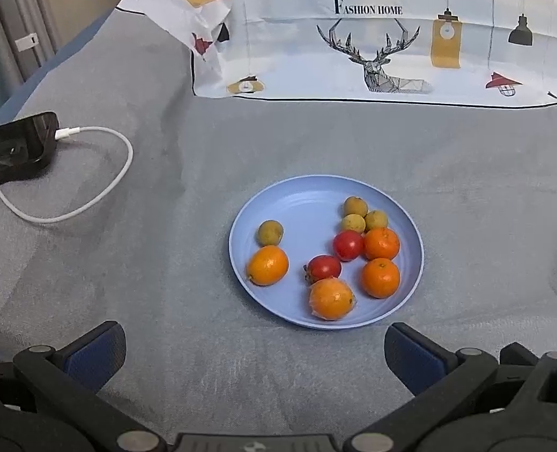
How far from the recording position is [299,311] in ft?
1.173

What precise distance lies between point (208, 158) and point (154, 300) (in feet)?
0.740

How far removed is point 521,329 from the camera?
334mm

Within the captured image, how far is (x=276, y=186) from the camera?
0.440m

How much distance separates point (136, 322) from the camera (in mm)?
319

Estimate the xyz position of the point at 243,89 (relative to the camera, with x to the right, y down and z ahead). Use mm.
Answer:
(-56, -224, 626)

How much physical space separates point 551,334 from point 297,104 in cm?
47.4

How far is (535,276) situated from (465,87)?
39.9 cm

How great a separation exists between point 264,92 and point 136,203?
33.6cm

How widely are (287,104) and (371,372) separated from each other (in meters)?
0.424

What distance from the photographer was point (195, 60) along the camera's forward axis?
0.549m

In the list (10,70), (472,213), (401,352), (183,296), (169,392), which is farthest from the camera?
(10,70)

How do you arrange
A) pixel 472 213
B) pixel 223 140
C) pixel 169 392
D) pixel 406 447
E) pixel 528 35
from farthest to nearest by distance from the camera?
pixel 528 35
pixel 223 140
pixel 472 213
pixel 169 392
pixel 406 447

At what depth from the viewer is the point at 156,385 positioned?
0.995 ft

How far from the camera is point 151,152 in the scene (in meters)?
0.401

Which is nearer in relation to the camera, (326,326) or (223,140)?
(326,326)

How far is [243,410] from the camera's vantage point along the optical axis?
303mm

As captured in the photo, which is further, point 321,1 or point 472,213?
point 321,1

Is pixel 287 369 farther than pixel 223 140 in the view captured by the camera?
No

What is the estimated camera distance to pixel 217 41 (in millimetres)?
669

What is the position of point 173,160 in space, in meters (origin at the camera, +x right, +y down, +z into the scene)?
(-0.122, -0.076, 0.451)

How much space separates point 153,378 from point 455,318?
0.282 m

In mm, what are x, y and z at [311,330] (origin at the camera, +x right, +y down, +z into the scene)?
(30, 93, 346)
